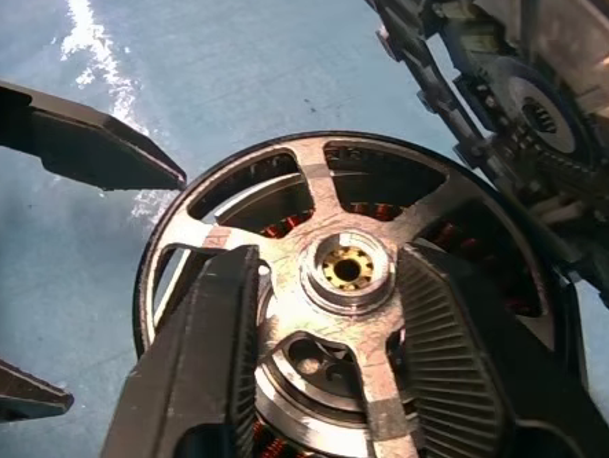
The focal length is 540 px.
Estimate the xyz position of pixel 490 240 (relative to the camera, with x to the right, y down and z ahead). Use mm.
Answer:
(37, 2, 111)

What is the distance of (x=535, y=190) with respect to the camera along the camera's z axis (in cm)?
10.8

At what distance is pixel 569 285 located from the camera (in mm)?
105

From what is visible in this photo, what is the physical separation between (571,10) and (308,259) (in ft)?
0.199

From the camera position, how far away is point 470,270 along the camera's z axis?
0.085 m

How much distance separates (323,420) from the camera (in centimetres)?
9.8

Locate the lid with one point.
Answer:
(523,72)

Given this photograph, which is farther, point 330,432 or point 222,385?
point 330,432

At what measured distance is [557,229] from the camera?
106 millimetres

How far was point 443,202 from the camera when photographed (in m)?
0.113

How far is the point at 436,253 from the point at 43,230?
0.519 ft

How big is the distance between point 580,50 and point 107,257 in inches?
6.34

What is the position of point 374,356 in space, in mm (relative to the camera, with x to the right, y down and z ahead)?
(12, 22, 98)

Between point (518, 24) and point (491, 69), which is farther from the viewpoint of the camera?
point (491, 69)

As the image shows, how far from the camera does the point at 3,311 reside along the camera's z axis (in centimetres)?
17.6

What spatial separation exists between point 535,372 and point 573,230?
42mm

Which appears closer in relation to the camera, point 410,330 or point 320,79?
point 410,330

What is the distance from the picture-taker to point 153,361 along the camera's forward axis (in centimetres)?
6.8
